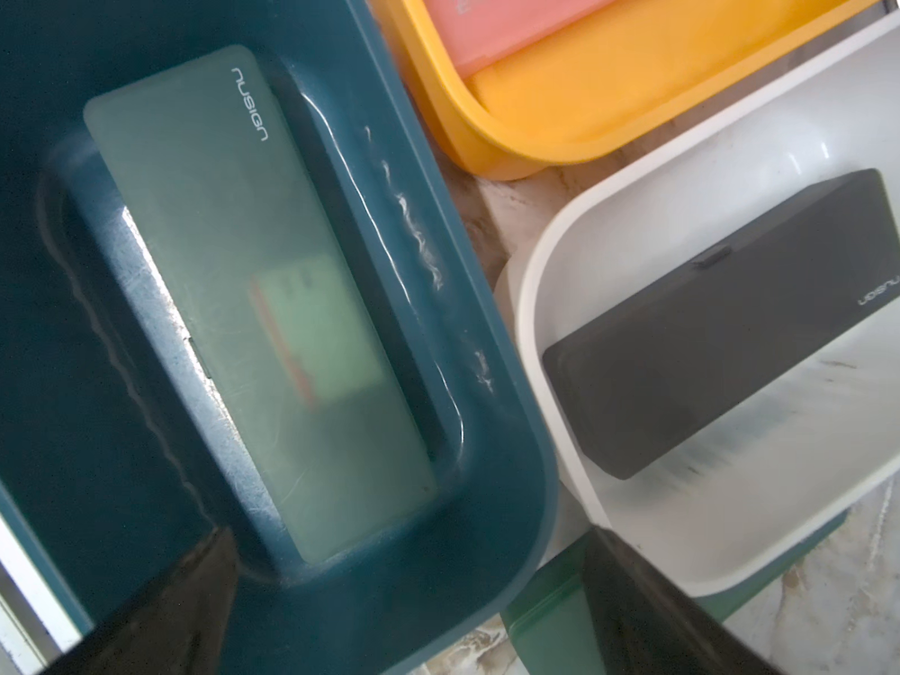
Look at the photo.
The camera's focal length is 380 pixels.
| offset from gripper axis to the teal tub seen at x=463, y=584 | Right 0.020m, then down 0.066m. |
| pre-approach fingertip alignment for the black case seen at x=726, y=321 | Right 0.157m, then up 0.009m. |
| fingertip-to-green case seen at x=257, y=291 lateral offset | Left 0.065m. |
| TCP approach offset of the black case seen at x=726, y=321 | 0.112m. |
| forward gripper travel left to the green case seen at x=257, y=291 | 0.085m. |
| TCP approach offset of the teal tub seen at x=463, y=584 | 0.033m. |
